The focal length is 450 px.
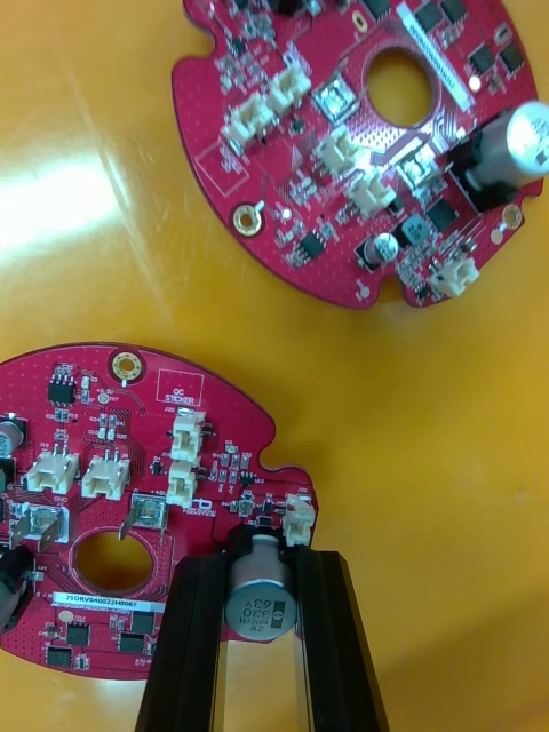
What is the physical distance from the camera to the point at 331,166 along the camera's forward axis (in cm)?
9.7

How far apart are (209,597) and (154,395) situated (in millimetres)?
42

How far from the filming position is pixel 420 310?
12.0 centimetres

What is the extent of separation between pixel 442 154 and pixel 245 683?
15.4 centimetres

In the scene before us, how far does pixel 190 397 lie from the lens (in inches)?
3.88

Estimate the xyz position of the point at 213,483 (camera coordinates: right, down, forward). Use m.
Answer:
(-0.012, 0.030, 0.104)

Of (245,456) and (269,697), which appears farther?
(269,697)

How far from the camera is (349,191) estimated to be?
0.322 feet

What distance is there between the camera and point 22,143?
3.96 inches

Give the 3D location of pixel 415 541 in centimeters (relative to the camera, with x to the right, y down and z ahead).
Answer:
(4.5, 5.5, 13.2)

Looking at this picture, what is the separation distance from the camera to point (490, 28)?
0.356 feet

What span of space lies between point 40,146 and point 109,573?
0.107 m

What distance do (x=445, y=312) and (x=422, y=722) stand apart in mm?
130

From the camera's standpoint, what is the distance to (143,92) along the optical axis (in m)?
0.103

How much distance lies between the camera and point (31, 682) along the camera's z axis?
0.398 feet

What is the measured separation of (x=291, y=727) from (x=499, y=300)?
0.464ft

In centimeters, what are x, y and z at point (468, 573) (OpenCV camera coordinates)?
(6.3, 6.7, 13.6)

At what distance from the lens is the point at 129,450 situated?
10.0 cm

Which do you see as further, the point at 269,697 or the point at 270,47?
the point at 269,697

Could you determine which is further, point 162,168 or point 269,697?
point 269,697

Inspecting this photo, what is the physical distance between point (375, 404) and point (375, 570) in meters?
0.050
